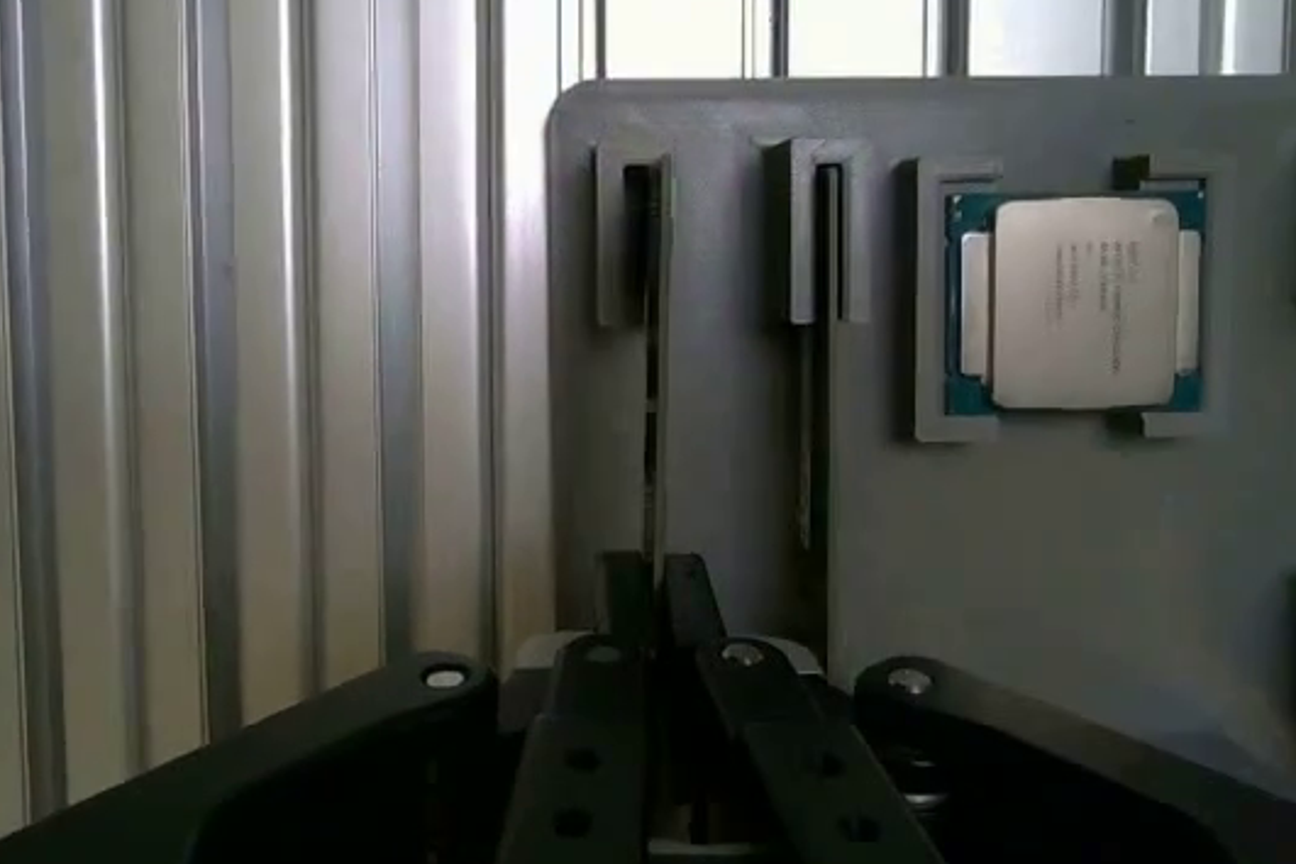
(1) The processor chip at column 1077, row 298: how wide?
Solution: around 1.5 inches
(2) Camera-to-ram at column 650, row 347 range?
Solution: around 7.8 inches
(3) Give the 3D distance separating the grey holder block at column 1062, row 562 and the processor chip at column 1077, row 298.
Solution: around 2.3 inches
